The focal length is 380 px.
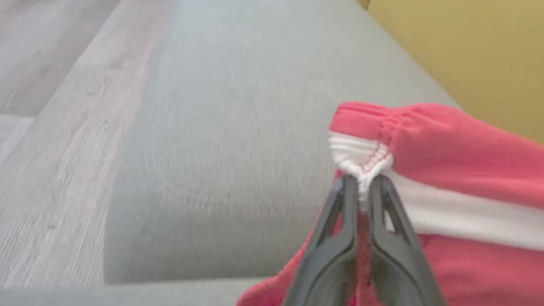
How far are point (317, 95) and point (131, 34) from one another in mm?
1168

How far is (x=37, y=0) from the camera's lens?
157.3 cm

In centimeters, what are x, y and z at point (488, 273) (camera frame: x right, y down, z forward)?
(6.6, 3.7, 10.5)

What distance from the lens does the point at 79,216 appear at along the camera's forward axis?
2.534 ft

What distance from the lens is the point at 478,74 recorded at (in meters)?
0.71

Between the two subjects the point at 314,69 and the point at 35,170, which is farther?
the point at 35,170

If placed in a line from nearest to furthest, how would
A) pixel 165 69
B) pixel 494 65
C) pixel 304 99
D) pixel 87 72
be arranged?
pixel 304 99 < pixel 165 69 < pixel 494 65 < pixel 87 72

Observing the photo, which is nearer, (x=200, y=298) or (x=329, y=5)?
(x=200, y=298)

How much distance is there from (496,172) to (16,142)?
1.00m

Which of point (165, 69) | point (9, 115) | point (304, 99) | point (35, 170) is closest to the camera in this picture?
point (304, 99)

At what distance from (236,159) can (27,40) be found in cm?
117.5

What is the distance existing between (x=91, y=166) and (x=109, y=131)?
136 mm

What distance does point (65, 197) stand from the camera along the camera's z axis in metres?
0.81

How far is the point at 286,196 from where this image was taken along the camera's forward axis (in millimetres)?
400

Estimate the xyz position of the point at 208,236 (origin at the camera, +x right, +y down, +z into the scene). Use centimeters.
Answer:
(-5.9, 7.9, 38.6)

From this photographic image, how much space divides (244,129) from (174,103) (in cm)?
10.0

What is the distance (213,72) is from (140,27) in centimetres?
114.4

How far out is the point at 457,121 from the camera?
100mm

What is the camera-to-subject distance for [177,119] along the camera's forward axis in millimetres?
464

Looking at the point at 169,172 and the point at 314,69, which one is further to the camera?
the point at 314,69

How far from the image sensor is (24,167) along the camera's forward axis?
0.85 meters

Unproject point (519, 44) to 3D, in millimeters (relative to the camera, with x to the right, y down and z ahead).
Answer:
(443, -199, 611)

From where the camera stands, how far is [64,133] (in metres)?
0.97
